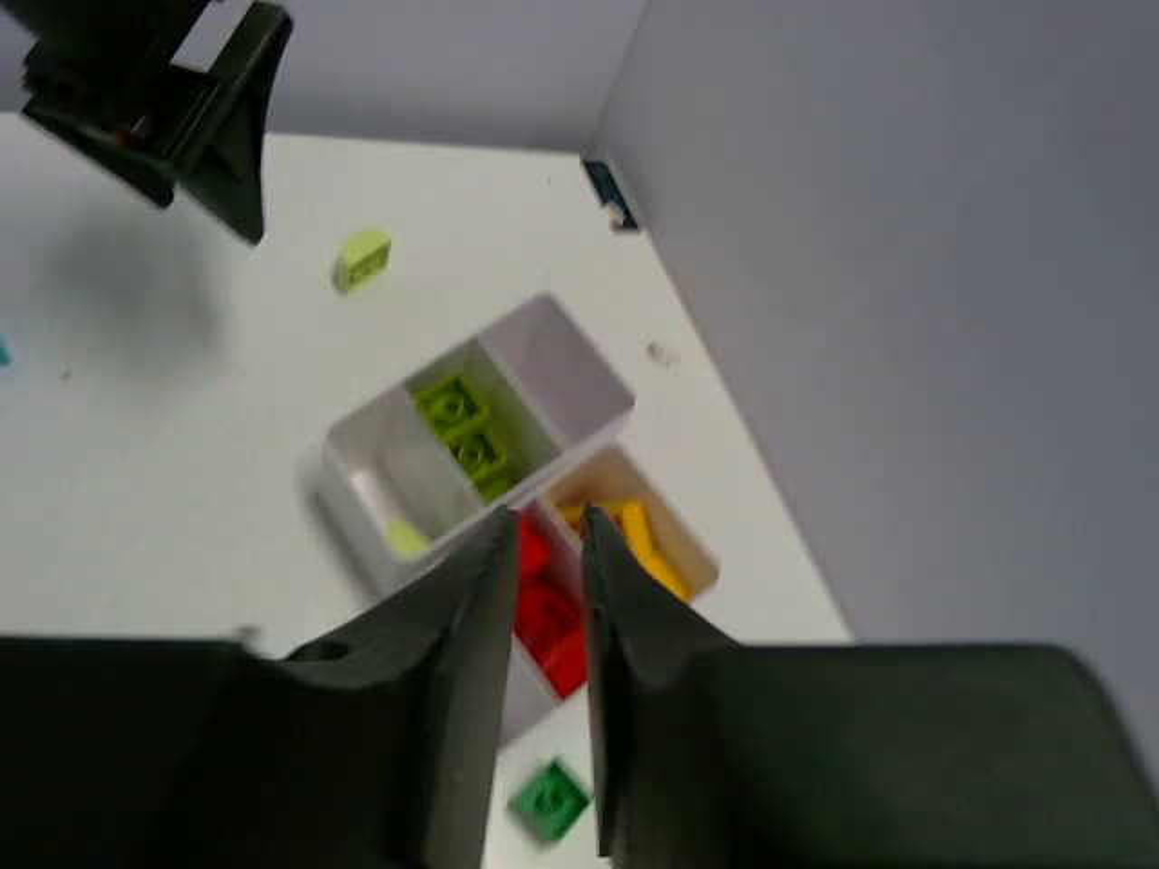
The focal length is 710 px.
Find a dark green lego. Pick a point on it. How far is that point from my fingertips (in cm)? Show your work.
Where the fingertips would meet: at (549, 524), depth: about 14.9 cm
Dark green lego: at (553, 801), depth: about 39.1 cm
Ahead = object depth - fingertip depth = 39.1 - 14.9 = 24.2 cm
Right of the fingertips: about -0.9 cm
Down from the fingertips: about 18.1 cm
Straight-line distance = sqrt(ahead^2 + right^2 + down^2) = sqrt(24.2^2 + (-0.9)^2 + 18.1^2) = 30.2 cm
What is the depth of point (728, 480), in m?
0.58
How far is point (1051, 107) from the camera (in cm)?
37.8
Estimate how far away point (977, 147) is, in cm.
41.5
